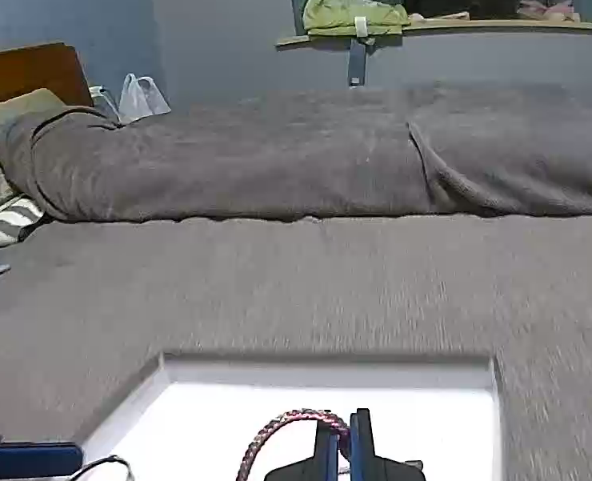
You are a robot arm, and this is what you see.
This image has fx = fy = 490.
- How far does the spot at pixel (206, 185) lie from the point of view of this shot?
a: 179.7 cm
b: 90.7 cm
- b
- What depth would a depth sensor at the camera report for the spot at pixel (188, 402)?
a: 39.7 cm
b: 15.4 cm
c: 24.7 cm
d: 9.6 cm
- a
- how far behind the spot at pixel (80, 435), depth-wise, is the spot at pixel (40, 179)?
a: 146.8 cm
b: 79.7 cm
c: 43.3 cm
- b
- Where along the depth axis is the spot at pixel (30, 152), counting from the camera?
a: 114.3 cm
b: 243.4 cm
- a
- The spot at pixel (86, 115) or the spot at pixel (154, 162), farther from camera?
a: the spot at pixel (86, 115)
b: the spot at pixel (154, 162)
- a
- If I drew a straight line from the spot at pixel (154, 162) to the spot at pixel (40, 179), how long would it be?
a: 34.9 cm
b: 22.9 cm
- a
